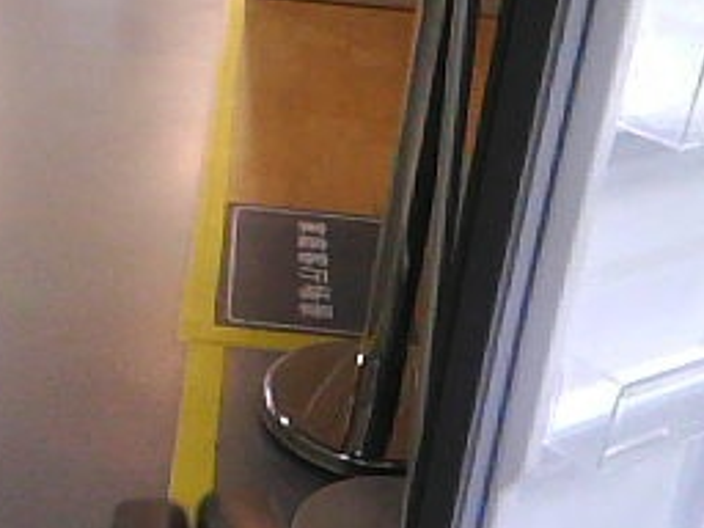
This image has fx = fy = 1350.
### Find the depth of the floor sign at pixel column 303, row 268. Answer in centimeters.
Depth: 224.5 cm.

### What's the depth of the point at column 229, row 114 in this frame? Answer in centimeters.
284.1 cm or so.

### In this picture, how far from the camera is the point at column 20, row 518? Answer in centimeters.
157.3 cm.

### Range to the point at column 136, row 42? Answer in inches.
Around 125.7 in.

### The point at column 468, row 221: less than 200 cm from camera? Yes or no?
Yes

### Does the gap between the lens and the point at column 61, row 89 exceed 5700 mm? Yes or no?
No

